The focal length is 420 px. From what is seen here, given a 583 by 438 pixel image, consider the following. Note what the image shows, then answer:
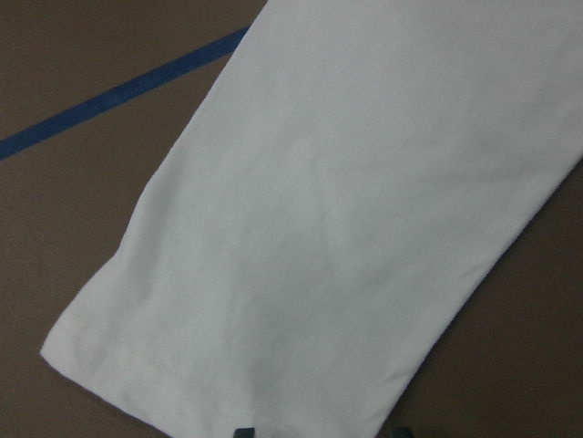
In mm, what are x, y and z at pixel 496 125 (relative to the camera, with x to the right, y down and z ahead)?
(90, -43, 188)

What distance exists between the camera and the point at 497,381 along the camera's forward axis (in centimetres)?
16.2

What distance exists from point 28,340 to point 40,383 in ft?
0.061

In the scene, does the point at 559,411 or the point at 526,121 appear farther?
the point at 526,121

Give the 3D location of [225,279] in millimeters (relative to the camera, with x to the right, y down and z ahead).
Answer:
(-28, 24, 178)

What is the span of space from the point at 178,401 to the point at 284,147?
0.115m

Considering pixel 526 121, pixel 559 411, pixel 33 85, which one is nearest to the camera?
pixel 559 411

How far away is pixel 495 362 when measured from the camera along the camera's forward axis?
164 mm

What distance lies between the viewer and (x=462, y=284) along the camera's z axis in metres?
0.172

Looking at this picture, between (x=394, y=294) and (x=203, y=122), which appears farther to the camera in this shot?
(x=203, y=122)

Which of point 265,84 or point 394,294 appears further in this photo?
point 265,84

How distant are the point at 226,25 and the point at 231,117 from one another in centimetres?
5.1

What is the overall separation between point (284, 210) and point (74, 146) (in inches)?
4.09

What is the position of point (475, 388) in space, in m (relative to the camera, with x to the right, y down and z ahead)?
(0.070, 0.064, 0.162)

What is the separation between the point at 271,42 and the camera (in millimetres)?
206

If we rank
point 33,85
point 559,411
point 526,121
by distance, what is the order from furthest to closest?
1. point 33,85
2. point 526,121
3. point 559,411

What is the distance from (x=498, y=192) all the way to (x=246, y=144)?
112mm

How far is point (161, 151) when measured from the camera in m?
0.195

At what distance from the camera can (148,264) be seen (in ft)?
0.598

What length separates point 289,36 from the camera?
0.676 feet

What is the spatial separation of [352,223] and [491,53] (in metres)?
0.104

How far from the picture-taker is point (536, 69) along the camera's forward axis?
7.59 inches

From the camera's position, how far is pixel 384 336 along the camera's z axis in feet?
0.553
